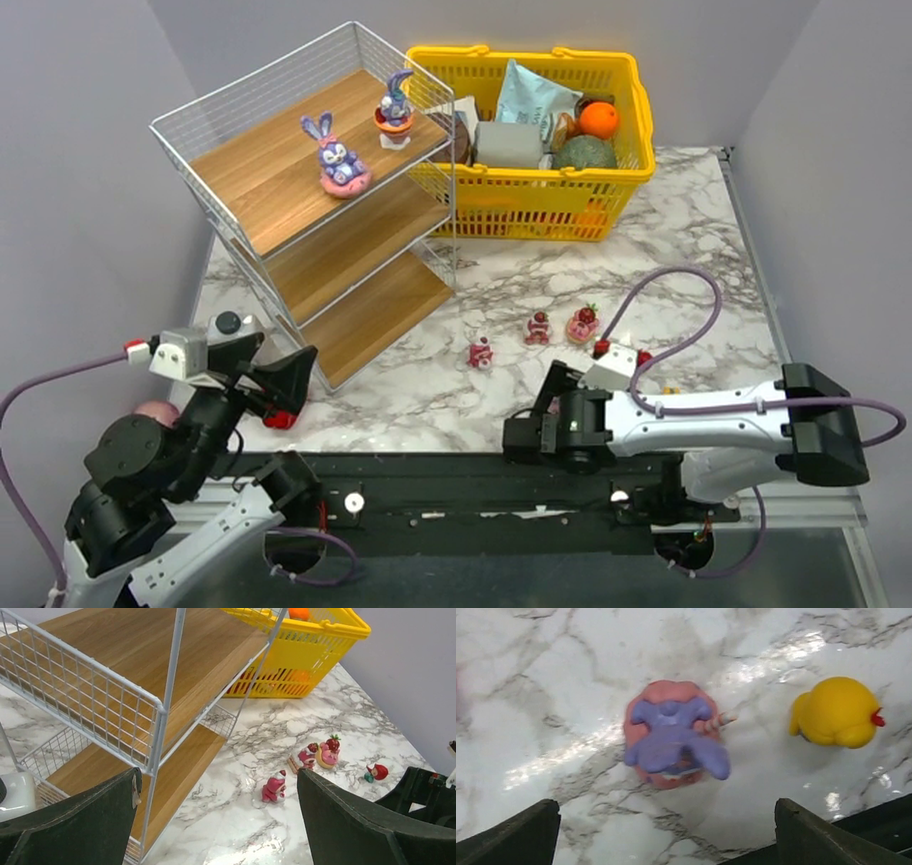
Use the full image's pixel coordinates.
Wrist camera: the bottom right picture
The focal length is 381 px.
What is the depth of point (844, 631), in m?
0.228
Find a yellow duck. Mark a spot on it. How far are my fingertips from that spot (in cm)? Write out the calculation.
Where the fingertips would meet: pixel (666, 811), depth ~ 14.9 cm
Yellow duck: pixel (834, 710), depth ~ 18.0 cm
Forward = object depth - fingertip depth = 18.0 - 14.9 = 3.1 cm
Right of the fingertips ~ 7.9 cm
Down from the fingertips ~ -4.3 cm
Straight-line distance = sqrt(forward**2 + right**2 + down**2) = sqrt(3.1**2 + 7.9**2 + (-4.3)**2) = 9.5 cm
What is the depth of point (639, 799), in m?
0.241
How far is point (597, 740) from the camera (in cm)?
24.3
